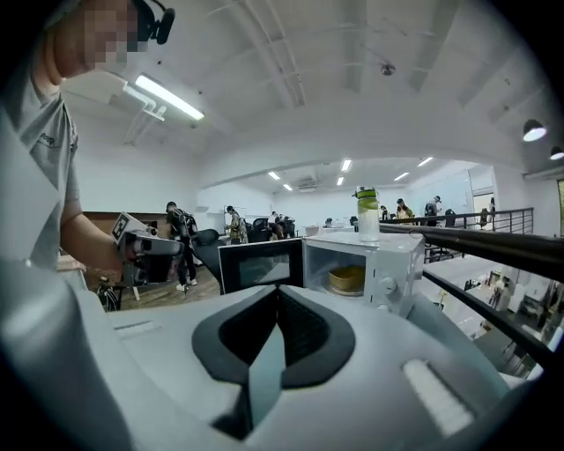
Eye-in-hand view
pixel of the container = (x=346, y=281)
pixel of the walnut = Not visible
